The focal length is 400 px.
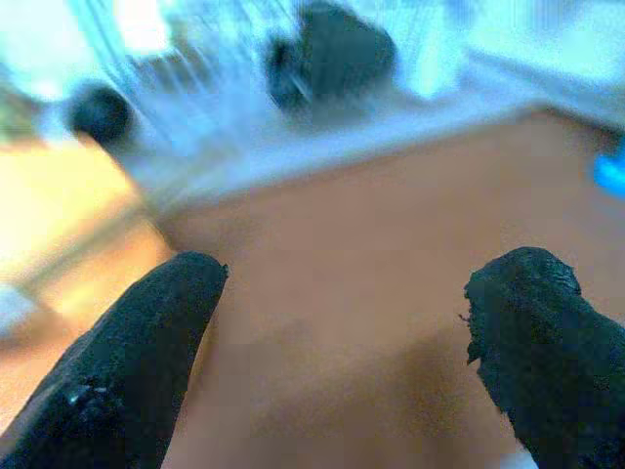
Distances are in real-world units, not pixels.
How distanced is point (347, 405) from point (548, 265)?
0.107m

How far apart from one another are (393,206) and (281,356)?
14.1cm

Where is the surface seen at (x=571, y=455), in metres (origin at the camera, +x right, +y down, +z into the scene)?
(0.042, 0.036, 0.064)

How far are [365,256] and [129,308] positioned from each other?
6.91 inches

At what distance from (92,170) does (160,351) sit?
0.156m

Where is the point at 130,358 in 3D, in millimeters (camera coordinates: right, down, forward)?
(-29, 20, 63)

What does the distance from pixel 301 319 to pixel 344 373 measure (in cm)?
3.7

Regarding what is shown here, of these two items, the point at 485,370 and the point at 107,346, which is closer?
the point at 107,346

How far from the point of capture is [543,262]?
0.087m

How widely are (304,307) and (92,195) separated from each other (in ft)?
0.380

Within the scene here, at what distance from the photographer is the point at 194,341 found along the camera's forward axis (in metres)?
0.087

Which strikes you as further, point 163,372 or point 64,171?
point 64,171

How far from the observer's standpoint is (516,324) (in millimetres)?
80

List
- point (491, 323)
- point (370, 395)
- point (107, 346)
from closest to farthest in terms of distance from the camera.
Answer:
point (107, 346) → point (491, 323) → point (370, 395)

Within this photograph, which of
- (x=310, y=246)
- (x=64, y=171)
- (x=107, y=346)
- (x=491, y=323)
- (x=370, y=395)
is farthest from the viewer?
(x=310, y=246)

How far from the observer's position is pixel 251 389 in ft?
0.555

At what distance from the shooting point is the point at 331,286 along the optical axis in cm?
21.5

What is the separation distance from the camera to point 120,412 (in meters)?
0.060

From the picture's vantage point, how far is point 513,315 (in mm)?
82

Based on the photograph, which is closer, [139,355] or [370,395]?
[139,355]

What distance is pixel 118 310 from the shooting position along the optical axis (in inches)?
2.81

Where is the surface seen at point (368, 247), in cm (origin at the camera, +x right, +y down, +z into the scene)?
(3.5, 1.0, 24.1)

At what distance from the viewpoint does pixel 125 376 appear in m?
0.061
